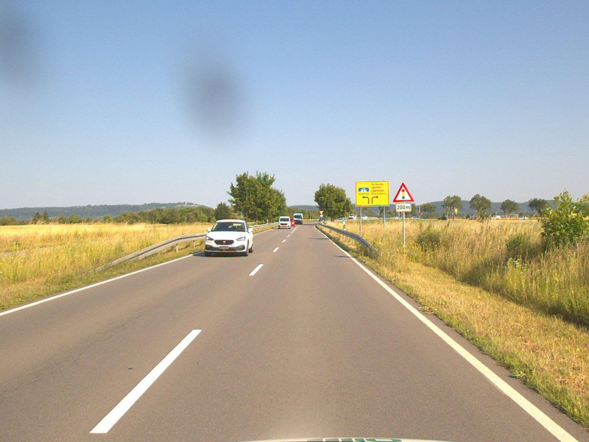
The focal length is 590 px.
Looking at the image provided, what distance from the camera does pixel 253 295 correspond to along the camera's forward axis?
39.8 ft

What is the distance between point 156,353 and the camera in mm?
6914

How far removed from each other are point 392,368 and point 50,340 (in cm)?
445

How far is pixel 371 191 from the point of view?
43.5m

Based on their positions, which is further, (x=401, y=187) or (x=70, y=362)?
(x=401, y=187)

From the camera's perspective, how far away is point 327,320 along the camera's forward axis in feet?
29.8

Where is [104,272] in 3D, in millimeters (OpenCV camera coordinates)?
(-5104, 1310, 16243)

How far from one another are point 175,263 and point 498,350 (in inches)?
593

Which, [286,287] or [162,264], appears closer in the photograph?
[286,287]

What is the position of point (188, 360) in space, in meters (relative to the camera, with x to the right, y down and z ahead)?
(-1.15, 1.45, 6.54)

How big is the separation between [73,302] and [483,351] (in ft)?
24.8

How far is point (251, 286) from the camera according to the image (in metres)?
13.7

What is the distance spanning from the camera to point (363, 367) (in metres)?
6.21

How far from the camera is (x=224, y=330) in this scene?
8.27 m

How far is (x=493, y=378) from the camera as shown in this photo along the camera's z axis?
5817mm

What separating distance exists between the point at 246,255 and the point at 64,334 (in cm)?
1729

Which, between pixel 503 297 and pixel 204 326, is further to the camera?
pixel 503 297

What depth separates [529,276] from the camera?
11975 millimetres

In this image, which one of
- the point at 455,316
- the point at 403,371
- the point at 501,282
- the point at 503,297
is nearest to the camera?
the point at 403,371

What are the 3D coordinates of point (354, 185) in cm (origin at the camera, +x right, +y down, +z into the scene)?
(439, -249, 4336)

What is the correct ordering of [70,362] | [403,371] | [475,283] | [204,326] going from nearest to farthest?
1. [403,371]
2. [70,362]
3. [204,326]
4. [475,283]

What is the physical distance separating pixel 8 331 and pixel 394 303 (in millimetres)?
6420

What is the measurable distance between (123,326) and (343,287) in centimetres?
612
